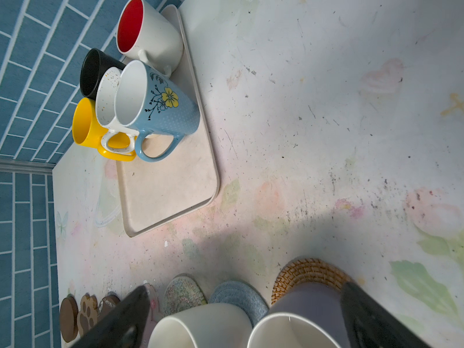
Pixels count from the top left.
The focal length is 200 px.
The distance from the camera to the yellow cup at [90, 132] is 0.336 m.
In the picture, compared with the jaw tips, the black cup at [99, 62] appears higher.
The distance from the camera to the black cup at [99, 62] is 0.332 m.
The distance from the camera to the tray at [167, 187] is 0.369 m.
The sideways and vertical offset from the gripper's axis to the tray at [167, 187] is 0.139 m to the left and 0.088 m down.
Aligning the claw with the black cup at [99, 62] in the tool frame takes 0.239 m to the left and 0.108 m up.
